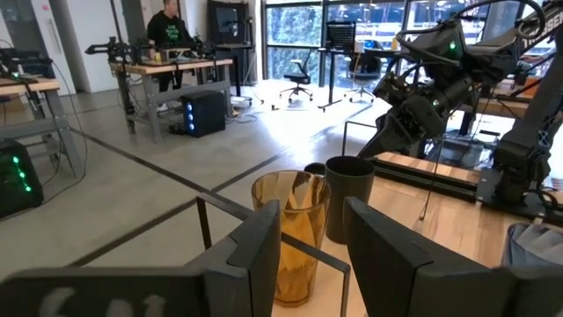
The actual distance between the point at (x=42, y=163) and the tumbler at (x=295, y=230) is close to 3.20 meters.
The image puts the tumbler at (x=295, y=230) at a depth of 0.29 meters.
Ranking the point at (x=137, y=127) and the point at (x=113, y=78) by depth, the farther comes out as the point at (x=113, y=78).
A straight line from the point at (x=40, y=192) to the point at (x=325, y=124) would be 2.97 meters long.
Seen from the camera, the point at (x=50, y=142) lies at a depth of 2.40 meters.
